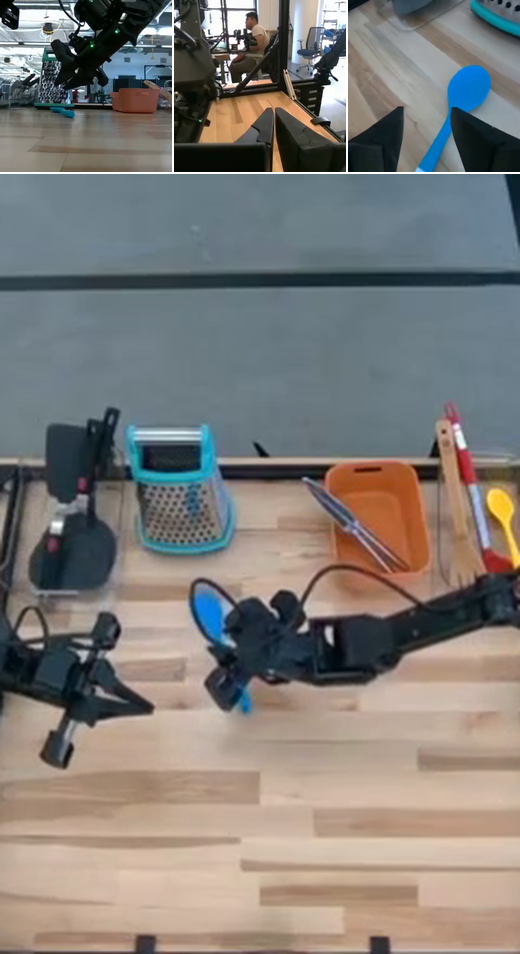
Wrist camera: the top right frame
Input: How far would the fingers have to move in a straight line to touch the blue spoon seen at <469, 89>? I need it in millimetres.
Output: Around 88 mm, I'd say.
